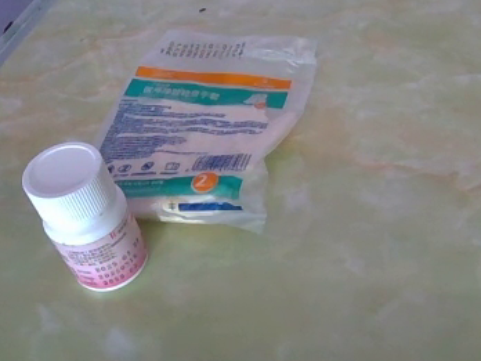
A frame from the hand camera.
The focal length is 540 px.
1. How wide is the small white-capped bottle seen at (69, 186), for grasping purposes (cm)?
Approximately 2.7 cm.
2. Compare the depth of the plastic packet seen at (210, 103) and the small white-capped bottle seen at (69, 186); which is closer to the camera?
The small white-capped bottle.
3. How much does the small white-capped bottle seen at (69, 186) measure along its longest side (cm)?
Approximately 5.5 cm.
